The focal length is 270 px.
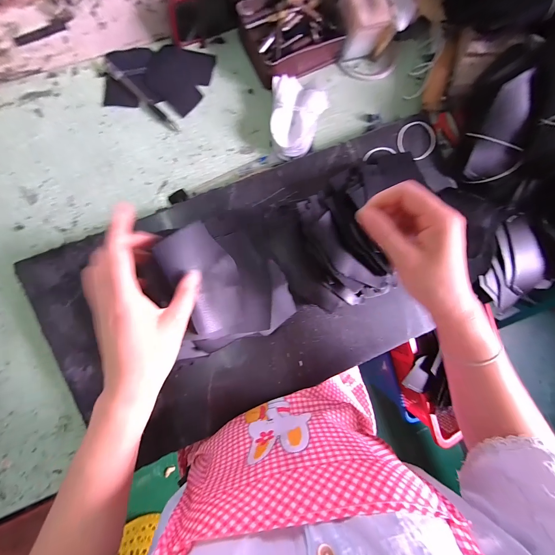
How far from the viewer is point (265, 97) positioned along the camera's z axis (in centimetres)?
40.0

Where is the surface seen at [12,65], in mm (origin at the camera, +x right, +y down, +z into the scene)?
(-337, -268, 341)

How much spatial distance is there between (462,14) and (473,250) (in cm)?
32.7

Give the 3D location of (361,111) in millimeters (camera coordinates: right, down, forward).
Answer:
(131, -260, 433)

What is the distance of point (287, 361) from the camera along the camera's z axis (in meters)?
0.37

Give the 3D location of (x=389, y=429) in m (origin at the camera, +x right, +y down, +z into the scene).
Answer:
(0.452, 0.614, 1.084)

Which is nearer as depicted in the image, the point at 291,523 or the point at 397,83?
the point at 291,523

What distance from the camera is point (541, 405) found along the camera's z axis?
4.766 feet

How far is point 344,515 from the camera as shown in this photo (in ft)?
0.57

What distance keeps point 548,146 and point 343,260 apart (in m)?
0.32

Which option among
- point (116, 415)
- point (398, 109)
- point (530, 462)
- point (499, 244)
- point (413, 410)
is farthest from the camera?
point (413, 410)

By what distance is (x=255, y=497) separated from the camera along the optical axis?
0.19 metres

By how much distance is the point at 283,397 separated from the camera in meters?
0.35

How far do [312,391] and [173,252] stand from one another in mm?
256

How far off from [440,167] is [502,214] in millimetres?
108

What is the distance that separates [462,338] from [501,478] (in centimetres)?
12.7

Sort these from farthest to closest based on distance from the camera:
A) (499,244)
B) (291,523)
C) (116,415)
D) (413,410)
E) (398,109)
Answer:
(413,410), (398,109), (499,244), (116,415), (291,523)

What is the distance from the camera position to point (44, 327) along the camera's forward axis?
327mm

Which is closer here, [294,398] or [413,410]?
[294,398]

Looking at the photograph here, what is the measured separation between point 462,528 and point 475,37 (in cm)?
55.0

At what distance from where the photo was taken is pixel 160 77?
379mm

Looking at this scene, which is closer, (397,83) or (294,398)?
(294,398)

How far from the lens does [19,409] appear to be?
1.119 feet
